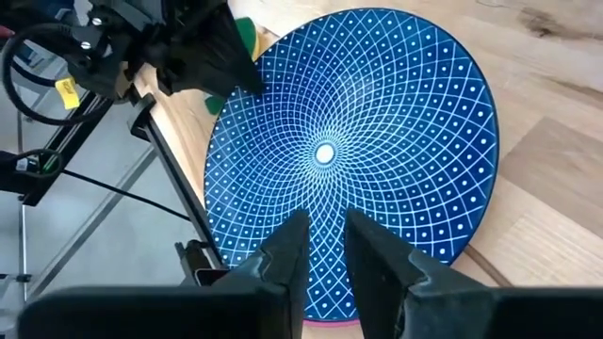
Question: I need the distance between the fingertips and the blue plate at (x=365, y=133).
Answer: 12.2 cm

